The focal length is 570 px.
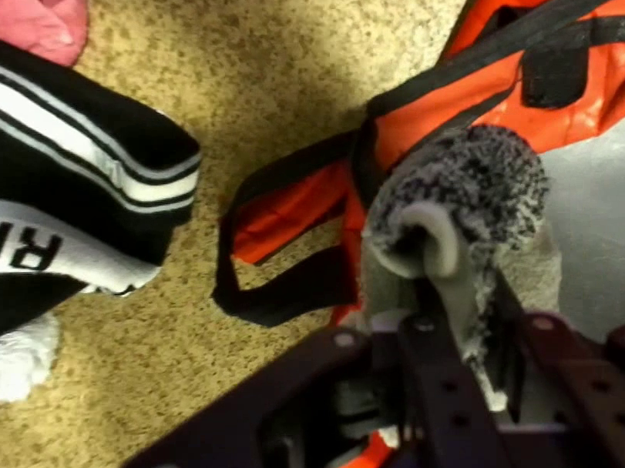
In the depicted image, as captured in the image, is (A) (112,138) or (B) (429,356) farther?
(A) (112,138)

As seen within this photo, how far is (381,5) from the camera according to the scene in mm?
363

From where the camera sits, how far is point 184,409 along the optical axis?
1.414 feet

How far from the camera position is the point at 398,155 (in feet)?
1.09

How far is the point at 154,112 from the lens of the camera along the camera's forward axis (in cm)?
37.6

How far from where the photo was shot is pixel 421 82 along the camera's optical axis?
0.30 meters

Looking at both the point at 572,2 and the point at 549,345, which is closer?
the point at 549,345

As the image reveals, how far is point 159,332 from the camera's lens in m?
0.42

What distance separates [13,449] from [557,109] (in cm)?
46.3

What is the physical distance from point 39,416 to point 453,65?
1.292ft

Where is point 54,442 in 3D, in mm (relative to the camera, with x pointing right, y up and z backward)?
(-198, -161, -448)

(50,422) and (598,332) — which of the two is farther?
(50,422)

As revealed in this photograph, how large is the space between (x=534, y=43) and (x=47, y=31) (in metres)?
0.29

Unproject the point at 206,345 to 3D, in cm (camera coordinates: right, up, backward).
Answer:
(-7.7, -8.2, -41.9)

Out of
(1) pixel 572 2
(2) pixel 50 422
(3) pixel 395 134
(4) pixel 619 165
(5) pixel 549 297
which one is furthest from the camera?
(2) pixel 50 422

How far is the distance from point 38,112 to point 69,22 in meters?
0.06

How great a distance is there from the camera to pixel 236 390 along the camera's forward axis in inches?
4.10

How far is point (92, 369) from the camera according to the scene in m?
0.43

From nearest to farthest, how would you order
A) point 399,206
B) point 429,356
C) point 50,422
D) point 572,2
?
point 429,356 < point 399,206 < point 572,2 < point 50,422

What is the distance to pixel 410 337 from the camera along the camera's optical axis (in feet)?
0.40

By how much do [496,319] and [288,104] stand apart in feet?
0.88

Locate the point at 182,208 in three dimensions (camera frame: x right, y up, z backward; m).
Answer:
(-0.085, 0.016, -0.378)

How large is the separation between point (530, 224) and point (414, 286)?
0.112ft
